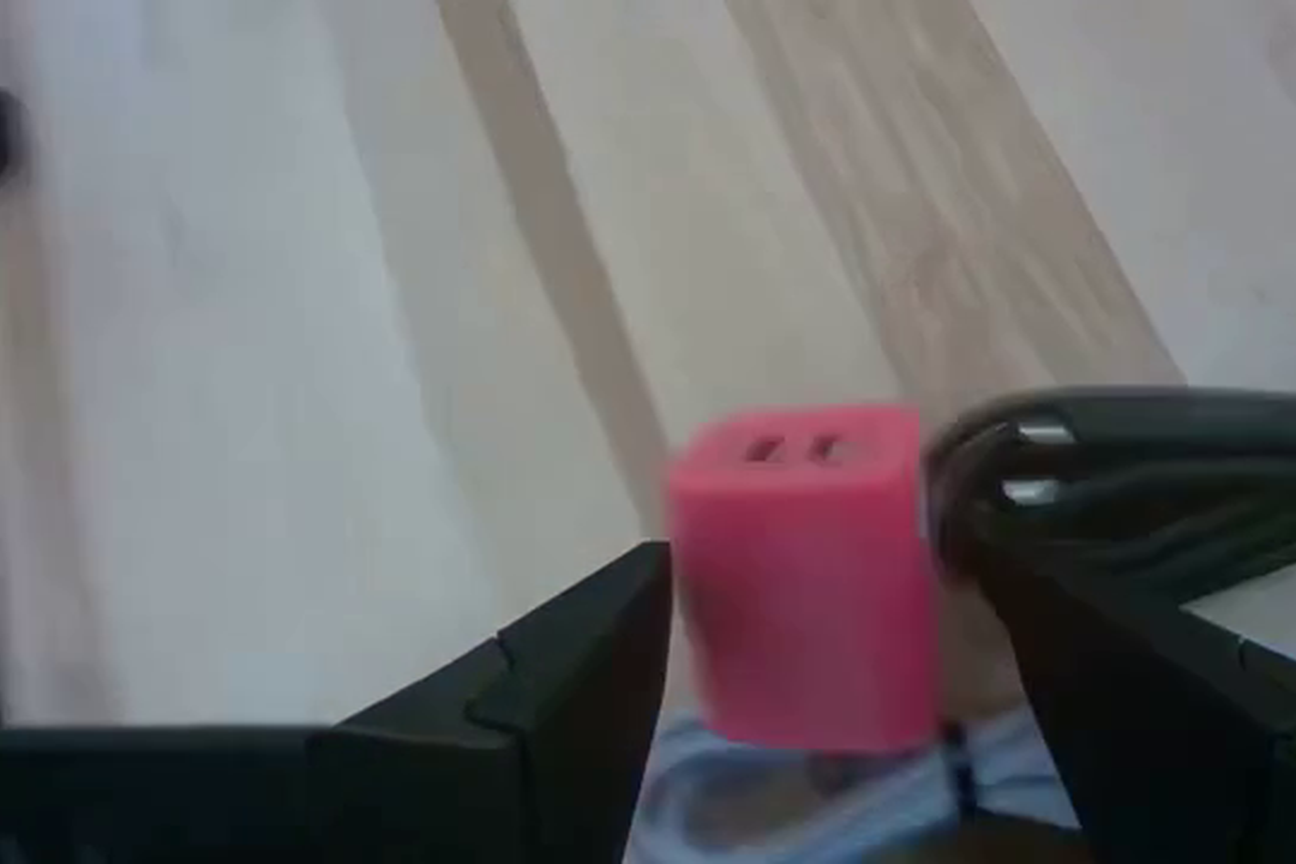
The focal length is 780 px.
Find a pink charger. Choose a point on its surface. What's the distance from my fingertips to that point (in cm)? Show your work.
Where the fingertips would meet: at (844, 571), depth ~ 10.9 cm
Pink charger: at (805, 577), depth ~ 9.9 cm
Forward = object depth - fingertip depth = 9.9 - 10.9 = -1.0 cm
Right of the fingertips ~ -0.6 cm
Down from the fingertips ~ -0.1 cm
Straight-line distance = sqrt(forward**2 + right**2 + down**2) = sqrt((-1.0)**2 + (-0.6)**2 + (-0.1)**2) = 1.2 cm
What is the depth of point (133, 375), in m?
0.172
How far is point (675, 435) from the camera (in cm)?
15.0
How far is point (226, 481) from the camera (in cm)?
16.2
